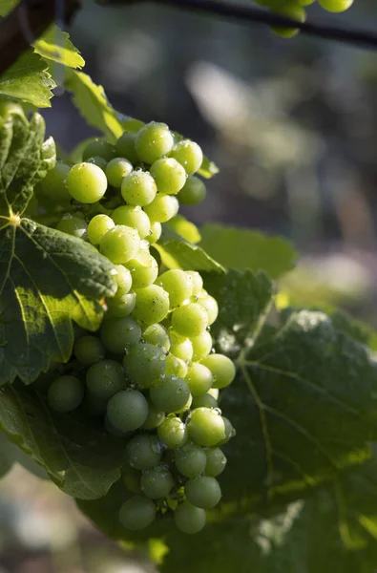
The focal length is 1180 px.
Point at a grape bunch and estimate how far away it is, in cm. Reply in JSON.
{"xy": [148, 328], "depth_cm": 37.7}
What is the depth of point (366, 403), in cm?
45.0
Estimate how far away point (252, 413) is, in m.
0.448
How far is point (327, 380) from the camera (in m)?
0.450
